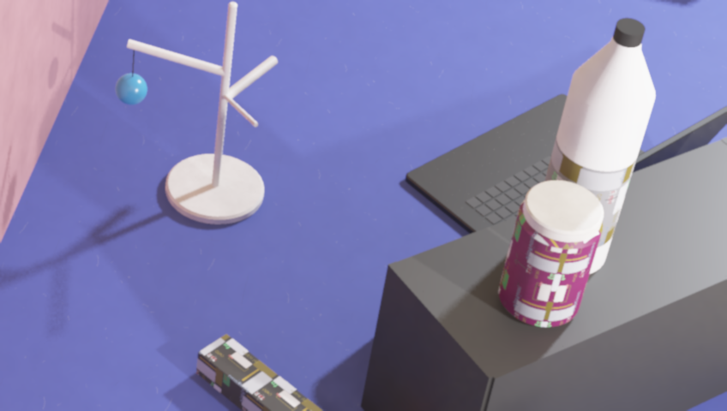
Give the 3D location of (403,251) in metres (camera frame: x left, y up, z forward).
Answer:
(-0.052, -0.060, 2.275)

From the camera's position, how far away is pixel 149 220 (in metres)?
2.256

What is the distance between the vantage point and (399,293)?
6.257 feet

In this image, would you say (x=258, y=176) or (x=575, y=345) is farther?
(x=258, y=176)

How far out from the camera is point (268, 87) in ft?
8.176

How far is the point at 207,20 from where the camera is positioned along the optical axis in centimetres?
259.2

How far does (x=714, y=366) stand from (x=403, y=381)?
15.72 inches

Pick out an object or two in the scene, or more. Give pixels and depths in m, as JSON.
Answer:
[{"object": "bottle", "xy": [605, 125], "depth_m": 1.792}]

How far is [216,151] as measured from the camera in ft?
7.413

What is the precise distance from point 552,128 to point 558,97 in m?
0.074

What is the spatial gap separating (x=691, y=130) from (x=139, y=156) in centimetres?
73.0

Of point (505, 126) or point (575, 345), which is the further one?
point (505, 126)

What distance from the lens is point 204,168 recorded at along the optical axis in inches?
91.52

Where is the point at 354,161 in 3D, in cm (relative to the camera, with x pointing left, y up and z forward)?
(1.2, 6.1, 239.6)

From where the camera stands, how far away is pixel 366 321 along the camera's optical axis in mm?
2172

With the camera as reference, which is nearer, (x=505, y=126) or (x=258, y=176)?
(x=258, y=176)

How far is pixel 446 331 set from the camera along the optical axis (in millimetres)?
1848

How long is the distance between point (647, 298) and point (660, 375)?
0.142m
